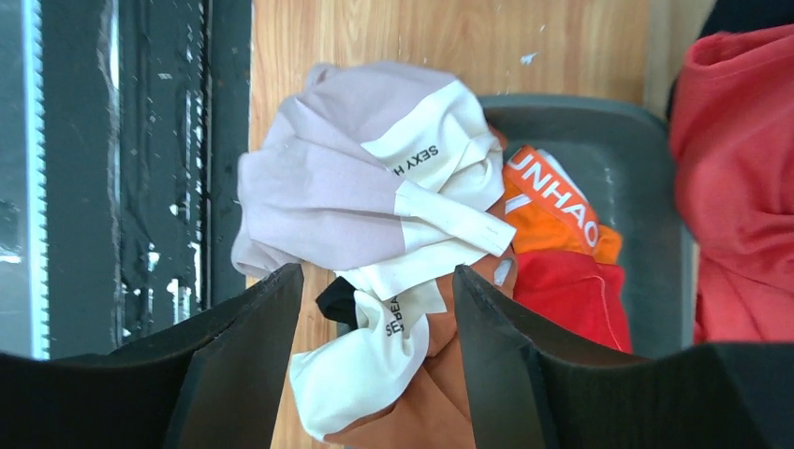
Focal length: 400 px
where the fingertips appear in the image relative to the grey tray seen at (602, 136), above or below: Below.
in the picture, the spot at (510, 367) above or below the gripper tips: Below.
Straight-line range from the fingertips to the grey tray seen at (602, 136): 0.255 m.
